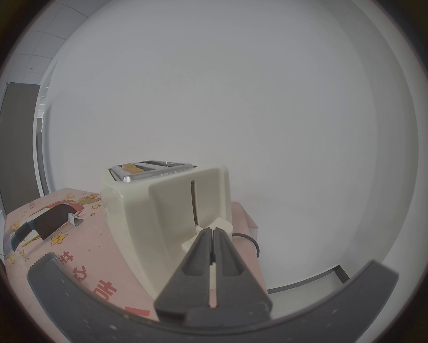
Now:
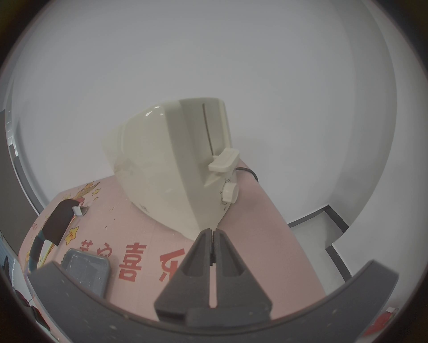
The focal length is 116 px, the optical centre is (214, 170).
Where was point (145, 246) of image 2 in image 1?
[115, 290]
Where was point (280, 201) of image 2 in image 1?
[285, 261]
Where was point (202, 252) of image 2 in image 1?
on the gripper
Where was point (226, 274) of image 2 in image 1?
on the gripper
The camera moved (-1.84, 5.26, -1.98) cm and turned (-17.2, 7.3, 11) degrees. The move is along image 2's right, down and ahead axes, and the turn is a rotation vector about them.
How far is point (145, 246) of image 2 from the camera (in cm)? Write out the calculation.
In image 1: (115, 290)
Lens distortion: too large to triangulate
Depth by eye ≈ 13.0 cm
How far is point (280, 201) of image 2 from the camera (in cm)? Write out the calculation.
In image 1: (285, 261)
Lens distortion: too large to triangulate
Depth by eye ≈ 56.7 cm
